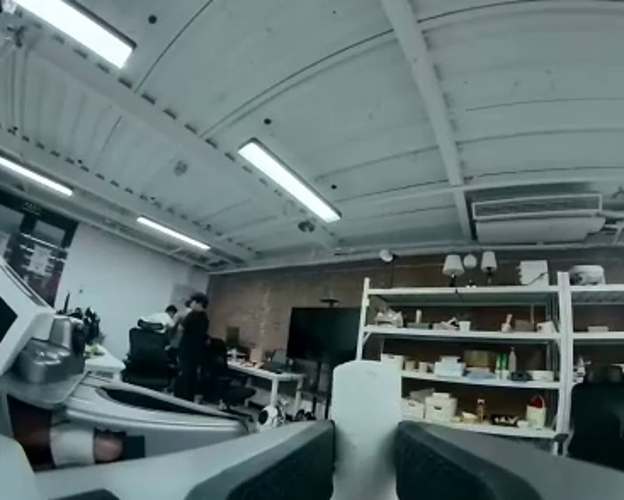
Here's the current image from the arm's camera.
In camera coordinates, the point at (385, 223) has a depth of 3.35 m.
Measured from the camera, the point at (247, 210) is 3.70 m away.
Going straight from the point at (385, 223) to the point at (393, 244) covers 0.53 m.
Out of the point at (221, 337) and the point at (393, 244), the one further from the camera is the point at (221, 337).
Weighing the point at (169, 232) against the point at (320, 334) for camera distance, the nearer is the point at (320, 334).
From the lens, the point at (356, 136) is about 2.14 m away.
Going straight from the point at (169, 232) to the point at (356, 136) covers 2.96 m.
